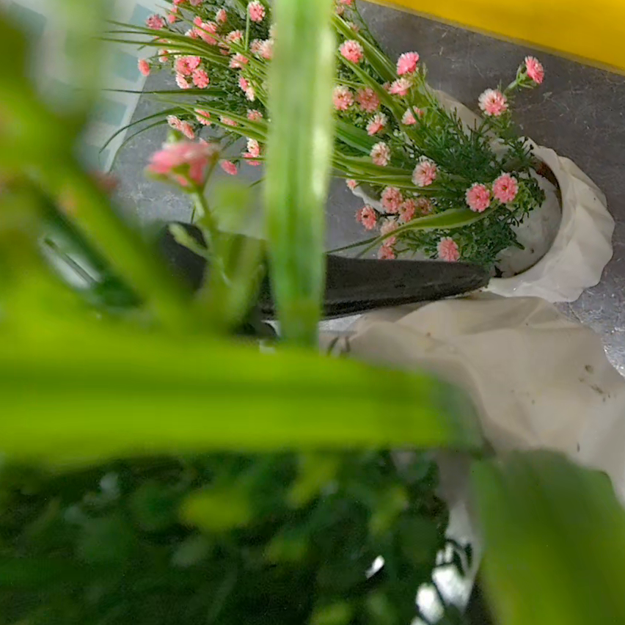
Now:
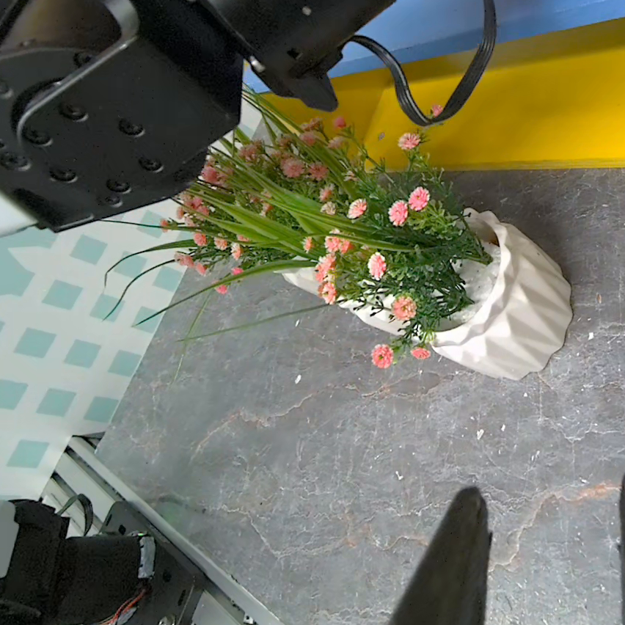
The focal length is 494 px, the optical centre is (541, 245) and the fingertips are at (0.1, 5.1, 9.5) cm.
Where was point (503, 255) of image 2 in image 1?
[565, 212]
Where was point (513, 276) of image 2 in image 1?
[571, 234]
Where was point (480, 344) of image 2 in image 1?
[522, 289]
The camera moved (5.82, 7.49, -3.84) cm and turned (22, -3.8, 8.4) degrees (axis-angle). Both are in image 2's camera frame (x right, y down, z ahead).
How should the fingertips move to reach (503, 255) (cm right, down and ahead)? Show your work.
Same point in image 1: (565, 212)
Lens distortion: small
With the camera's turn undone = (565, 212) rotated by (-22, 3.8, -8.4) degrees = (609, 401)
Shift in y = 401 - 255 = 146 px
Pixels from centre = 401 - 245 = 156 px
Depth = (focal length × move down - pixels from centre × move ahead) / shift = (494 × 7.49 - 156 × (-3.84)) / 146 = (3700.06 - (-599.04)) / 146 = 4299.1 / 146 = 29.4 cm
Right of the camera = (x - centre x) × depth / focal length = (503 - 541) × 29.4 / 494 = -2.3 cm
Down from the camera = (y - centre y) × depth / focal length = (255 - 245) × 29.4 / 494 = 0.6 cm
Offset = (right, down, depth) - fingertips = (-2.3, 0.6, 29.4) - (0.1, 5.1, 9.5) = (-2.4, -4.5, 19.9) cm
Between the fingers? no
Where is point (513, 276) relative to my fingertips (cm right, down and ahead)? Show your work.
Same point in image 1: (571, 234)
Lens distortion: small
With the camera's turn undone = (571, 234) rotated by (-22, 3.8, -8.4) degrees = (620, 424)
Shift in y = 424 - 276 = 148 px
Pixels from centre = 424 - 245 = 179 px
Depth = (focal length × move down - pixels from centre × move ahead) / shift = (494 × 7.49 - 179 × (-3.84)) / 148 = (3700.06 - (-687.36)) / 148 = 4387.42 / 148 = 29.6 cm
Right of the camera ≈ -1.7 cm
Down from the camera ≈ 1.7 cm
Offset = (right, down, depth) - fingertips = (-1.7, 1.7, 29.6) - (0.1, 5.1, 9.5) = (-1.8, -3.4, 20.1) cm
Between the fingers? no
